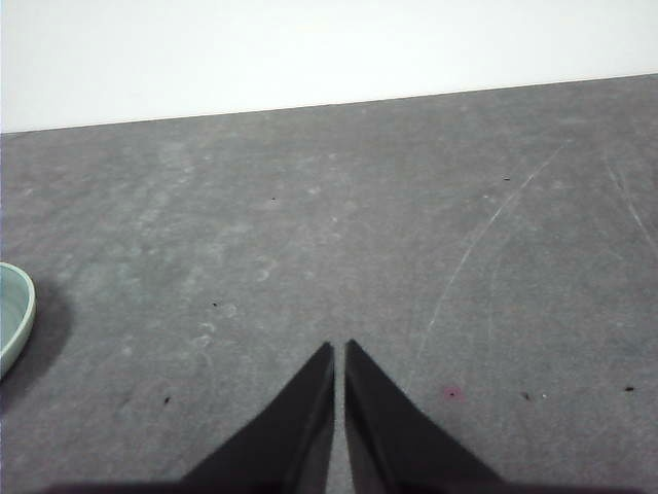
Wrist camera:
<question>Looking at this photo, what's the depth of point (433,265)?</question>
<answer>344 millimetres</answer>
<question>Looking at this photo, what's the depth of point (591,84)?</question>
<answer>655 millimetres</answer>
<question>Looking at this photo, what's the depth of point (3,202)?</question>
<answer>514 millimetres</answer>
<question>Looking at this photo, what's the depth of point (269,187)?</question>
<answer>482 millimetres</answer>
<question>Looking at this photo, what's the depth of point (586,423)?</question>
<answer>227 millimetres</answer>
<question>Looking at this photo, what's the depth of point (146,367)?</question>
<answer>284 millimetres</answer>
